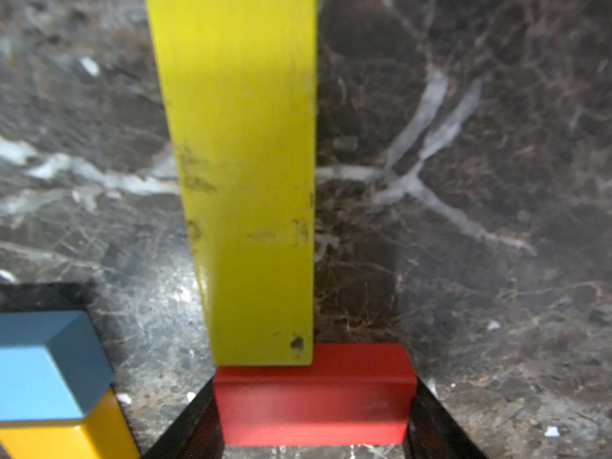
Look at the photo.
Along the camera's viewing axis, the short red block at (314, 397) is 3.0 inches out.
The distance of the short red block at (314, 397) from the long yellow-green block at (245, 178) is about 2.5 inches.
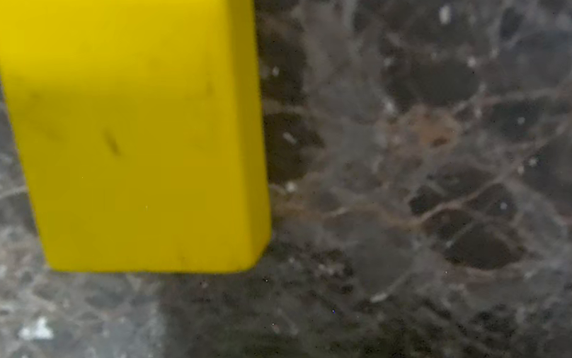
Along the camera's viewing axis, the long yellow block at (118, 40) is 2.4 inches out.
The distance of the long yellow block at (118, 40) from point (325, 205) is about 1.4 inches.
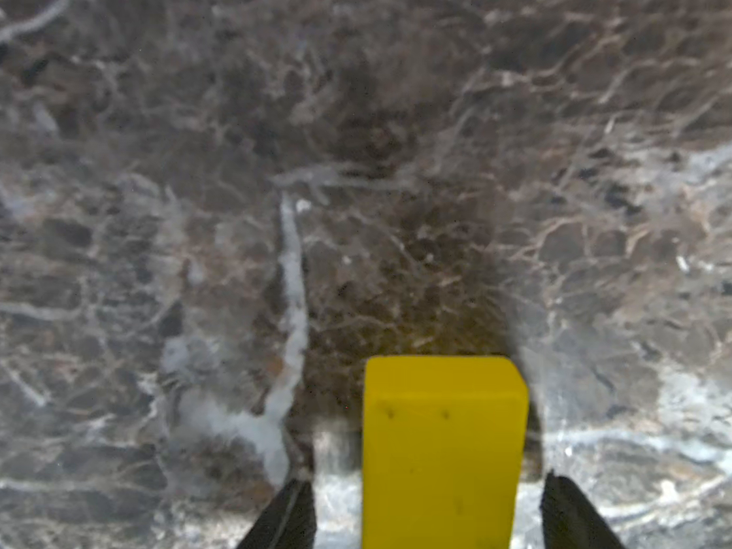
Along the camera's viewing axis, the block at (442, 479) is 3.2 inches out.
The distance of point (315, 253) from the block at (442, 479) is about 1.8 inches.
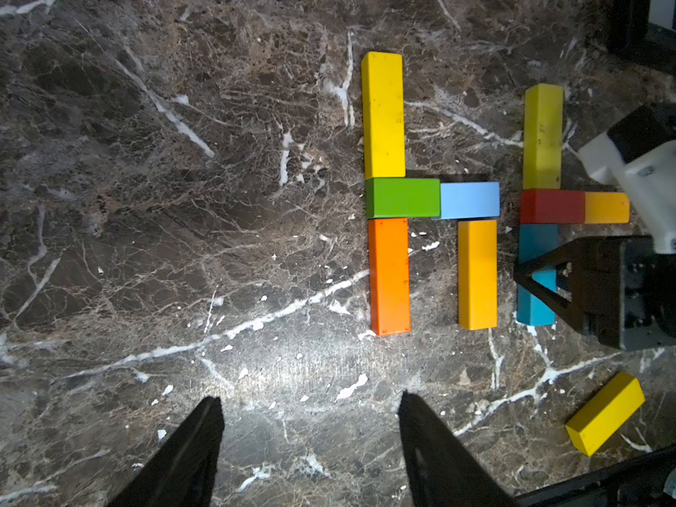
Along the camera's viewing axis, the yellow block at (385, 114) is 8.9 inches out.
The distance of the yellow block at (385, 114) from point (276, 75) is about 3.5 inches.
